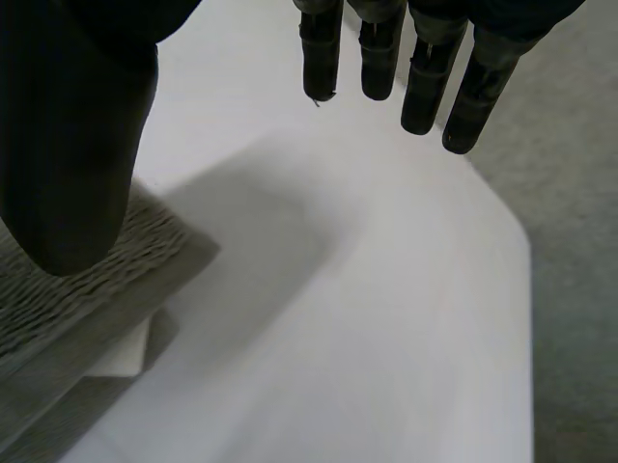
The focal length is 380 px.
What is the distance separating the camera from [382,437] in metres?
0.221

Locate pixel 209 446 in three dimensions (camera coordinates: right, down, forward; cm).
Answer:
(-4.1, 9.3, 16.1)

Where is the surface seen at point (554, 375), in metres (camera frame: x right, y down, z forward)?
(0.461, 0.273, 0.697)

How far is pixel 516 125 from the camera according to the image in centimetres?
51.5

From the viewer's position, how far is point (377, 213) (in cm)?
32.7

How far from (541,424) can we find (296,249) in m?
0.824

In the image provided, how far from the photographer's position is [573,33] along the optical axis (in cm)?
43.8

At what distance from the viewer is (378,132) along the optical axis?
41.7cm

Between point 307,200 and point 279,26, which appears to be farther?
point 279,26

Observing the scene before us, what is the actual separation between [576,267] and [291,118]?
0.519 metres

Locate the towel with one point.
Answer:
(88, 280)

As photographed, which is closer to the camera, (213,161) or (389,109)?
(213,161)

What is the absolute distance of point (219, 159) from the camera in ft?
0.795

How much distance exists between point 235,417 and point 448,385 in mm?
175

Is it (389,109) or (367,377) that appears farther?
(389,109)

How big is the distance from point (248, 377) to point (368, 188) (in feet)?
0.673

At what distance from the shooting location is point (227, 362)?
0.184 meters

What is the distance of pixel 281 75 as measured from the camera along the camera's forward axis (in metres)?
0.345
